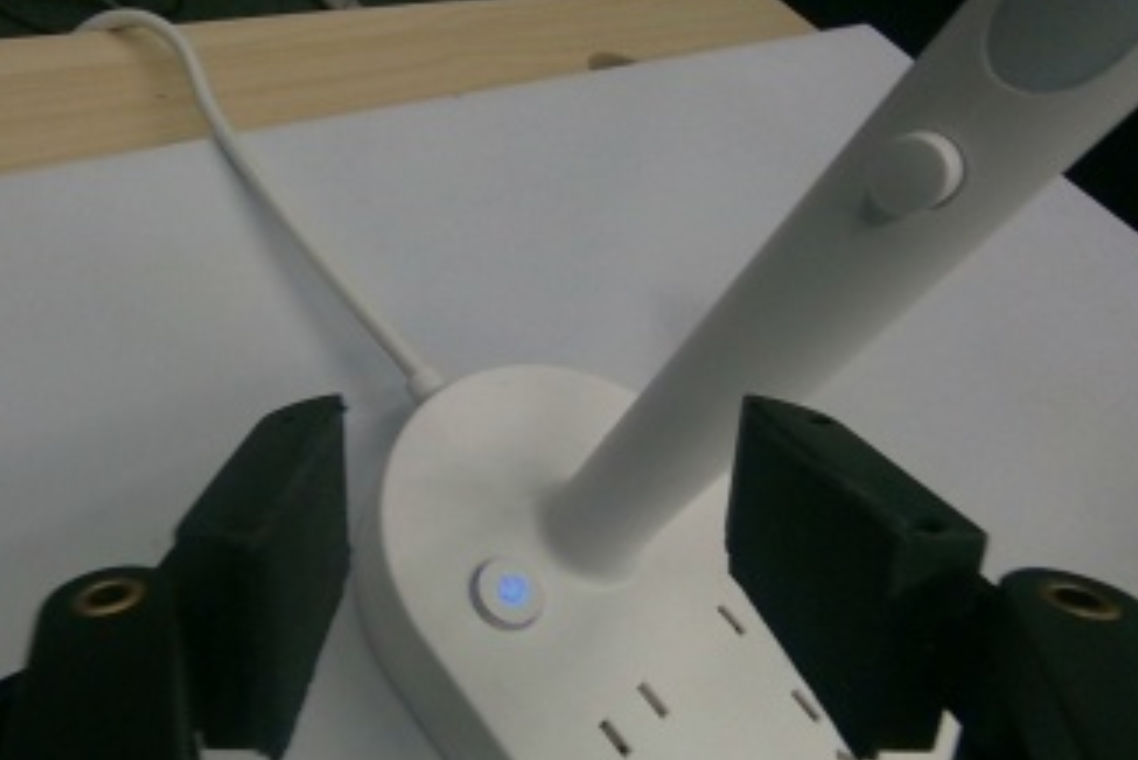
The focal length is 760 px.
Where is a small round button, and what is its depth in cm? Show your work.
Location: (505, 586)
Endpoints: (473, 578), (542, 612)
Apparent size = √((542 − 473)² + (612 − 578)²) = 77 px
True size ≈ 1.7 cm
Distance from the camera = focal length × true size ÷ apparent size = 760 × 1.7 ÷ 77 = 16.8 cm
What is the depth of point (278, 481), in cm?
7.8
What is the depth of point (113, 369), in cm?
19.9
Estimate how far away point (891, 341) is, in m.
0.32
